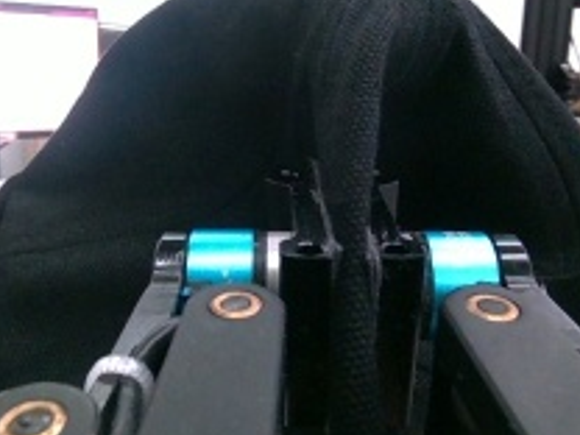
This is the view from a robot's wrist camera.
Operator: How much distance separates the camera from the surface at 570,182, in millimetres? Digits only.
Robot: 115
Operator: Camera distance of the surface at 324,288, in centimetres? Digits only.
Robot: 8.2
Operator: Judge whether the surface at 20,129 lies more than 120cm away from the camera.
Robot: yes
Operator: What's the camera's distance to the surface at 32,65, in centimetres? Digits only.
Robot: 161.2
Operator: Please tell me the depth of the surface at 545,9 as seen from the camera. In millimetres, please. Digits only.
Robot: 1334
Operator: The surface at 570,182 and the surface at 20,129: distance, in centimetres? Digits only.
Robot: 172.3
